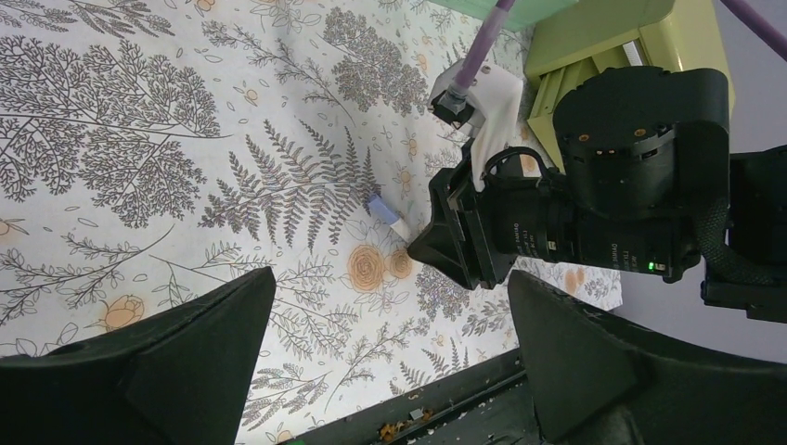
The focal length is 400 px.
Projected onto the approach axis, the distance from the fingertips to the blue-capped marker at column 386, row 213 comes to 0.151 m.
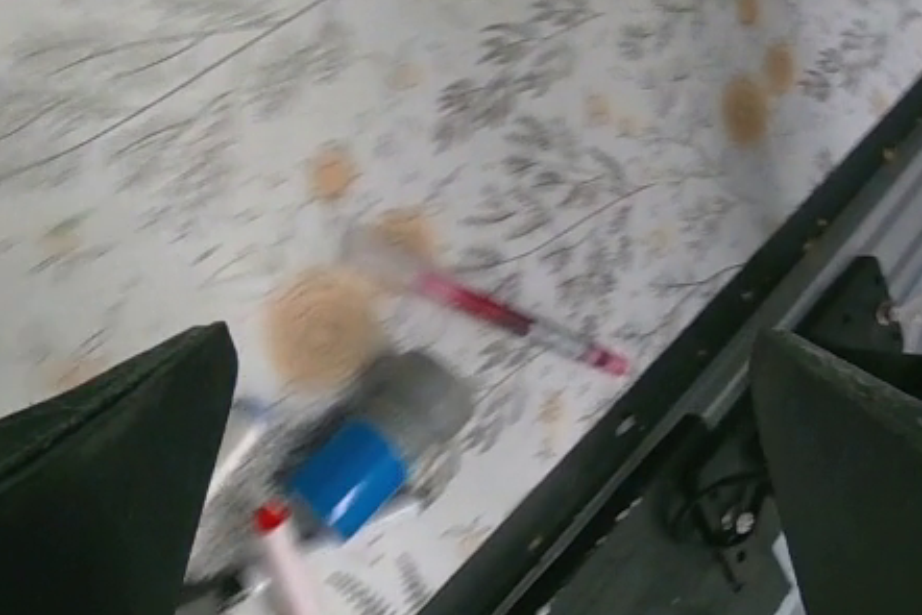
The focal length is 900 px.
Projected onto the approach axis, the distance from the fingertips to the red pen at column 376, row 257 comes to 0.118 m.
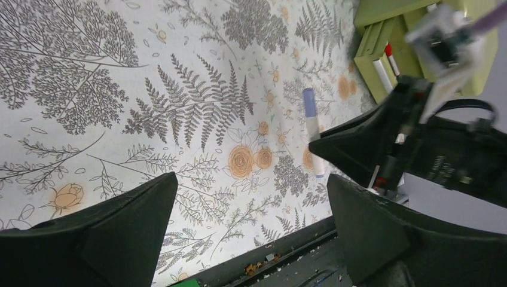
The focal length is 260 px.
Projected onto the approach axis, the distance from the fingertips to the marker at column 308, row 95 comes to 0.143 m.
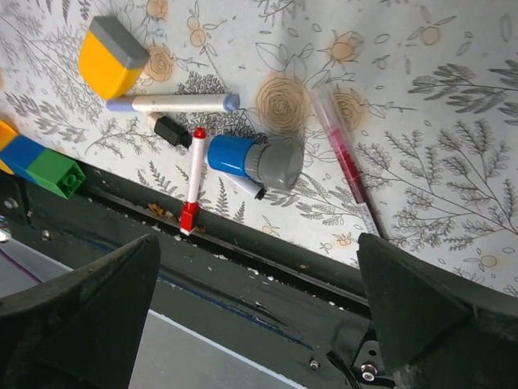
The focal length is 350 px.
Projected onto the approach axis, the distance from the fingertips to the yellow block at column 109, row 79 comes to 0.161 m.
